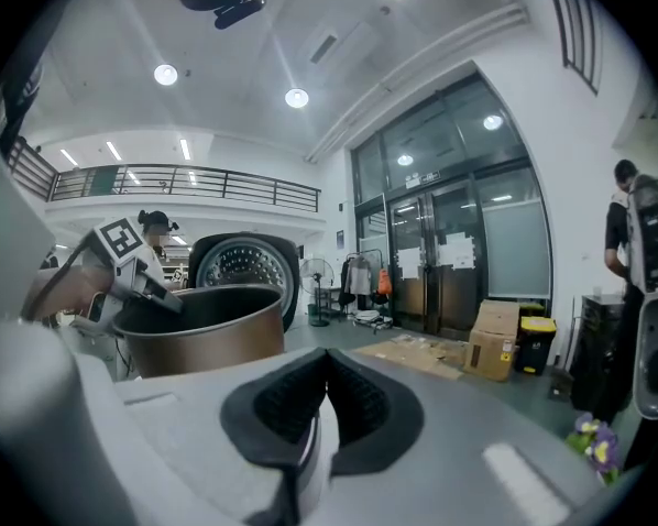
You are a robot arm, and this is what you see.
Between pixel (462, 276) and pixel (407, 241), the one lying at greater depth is pixel (407, 241).
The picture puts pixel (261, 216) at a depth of 3.69 meters.
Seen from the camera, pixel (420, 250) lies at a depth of 2.64 meters.
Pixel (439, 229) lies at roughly 2.36 meters from the camera.
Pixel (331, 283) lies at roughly 4.21 meters from the camera.
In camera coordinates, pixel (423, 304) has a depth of 2.57 meters.
